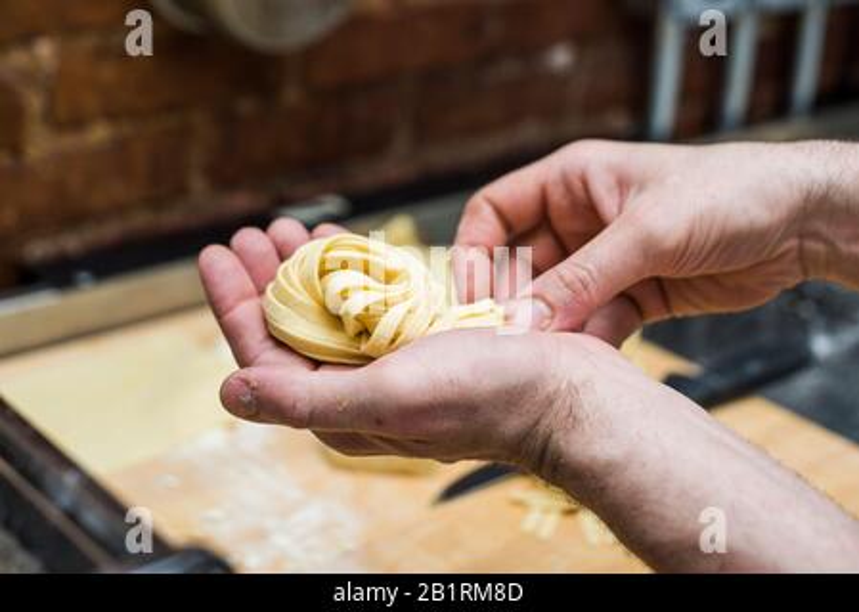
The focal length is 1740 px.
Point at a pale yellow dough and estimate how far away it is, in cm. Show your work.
Location: (362, 301)
Opposite edges: (264, 297), (500, 308)
Size in the image = sqrt((500 - 264)**2 + (308 - 297)**2) = 236 px
True size ~ 11.5 cm
Depth = focal length * true size / size in the image = 1740 * 11.5 / 236 = 84.8 cm
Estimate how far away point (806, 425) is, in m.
1.01
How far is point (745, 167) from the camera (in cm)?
90.4
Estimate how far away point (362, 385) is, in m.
0.76
